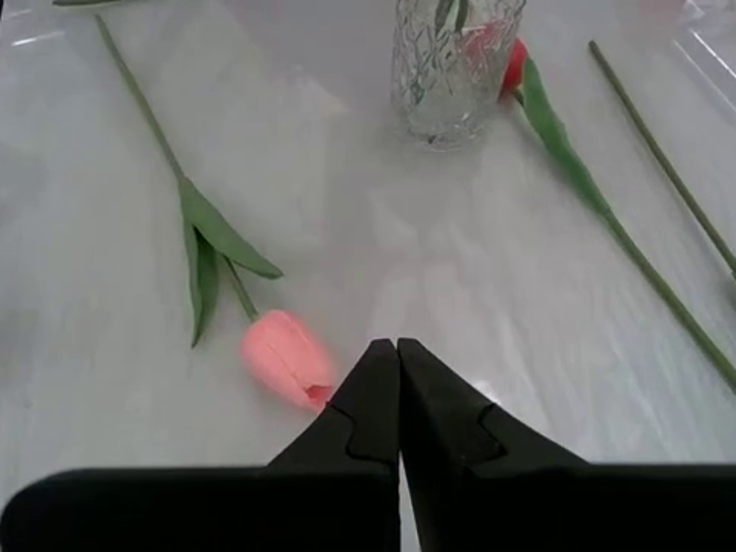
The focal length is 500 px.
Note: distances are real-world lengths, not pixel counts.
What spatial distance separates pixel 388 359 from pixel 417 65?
0.702 feet

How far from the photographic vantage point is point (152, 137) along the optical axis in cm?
31.0

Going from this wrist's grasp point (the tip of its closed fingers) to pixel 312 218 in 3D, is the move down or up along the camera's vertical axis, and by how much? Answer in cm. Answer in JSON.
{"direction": "up", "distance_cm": 5.2}

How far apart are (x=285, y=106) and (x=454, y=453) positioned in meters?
0.300

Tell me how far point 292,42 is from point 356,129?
9.9cm

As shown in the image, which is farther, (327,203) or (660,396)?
(327,203)

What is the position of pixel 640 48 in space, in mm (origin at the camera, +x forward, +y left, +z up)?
(349, -189, 159)

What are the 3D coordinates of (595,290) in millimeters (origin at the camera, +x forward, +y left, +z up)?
(258, -117, -8)

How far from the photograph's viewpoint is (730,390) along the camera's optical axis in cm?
23.3

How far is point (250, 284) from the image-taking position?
0.260 metres

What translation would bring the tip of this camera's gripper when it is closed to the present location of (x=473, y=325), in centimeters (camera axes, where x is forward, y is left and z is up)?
(14.0, -4.6, -0.6)

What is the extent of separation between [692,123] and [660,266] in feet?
0.374

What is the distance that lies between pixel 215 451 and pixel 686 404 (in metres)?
0.216

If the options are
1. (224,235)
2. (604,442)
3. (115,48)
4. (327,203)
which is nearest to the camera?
(604,442)

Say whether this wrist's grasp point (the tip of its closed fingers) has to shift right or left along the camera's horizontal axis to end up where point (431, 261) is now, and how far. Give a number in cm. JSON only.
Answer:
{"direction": "right", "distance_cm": 2.7}

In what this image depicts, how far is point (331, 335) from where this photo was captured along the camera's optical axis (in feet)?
0.809

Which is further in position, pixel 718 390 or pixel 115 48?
pixel 115 48

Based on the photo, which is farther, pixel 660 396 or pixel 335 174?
pixel 335 174

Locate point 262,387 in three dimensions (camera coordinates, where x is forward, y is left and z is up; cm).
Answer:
(23.3, 5.0, -5.3)

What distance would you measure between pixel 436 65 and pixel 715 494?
0.253 m

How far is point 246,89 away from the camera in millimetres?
330

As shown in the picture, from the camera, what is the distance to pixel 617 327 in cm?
24.8

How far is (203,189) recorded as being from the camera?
0.953 feet

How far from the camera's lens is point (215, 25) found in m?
0.364

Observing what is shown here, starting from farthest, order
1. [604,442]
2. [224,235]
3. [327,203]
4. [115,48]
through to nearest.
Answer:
1. [115,48]
2. [327,203]
3. [224,235]
4. [604,442]

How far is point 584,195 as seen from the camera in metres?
0.288

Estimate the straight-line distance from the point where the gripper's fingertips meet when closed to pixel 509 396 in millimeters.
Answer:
141
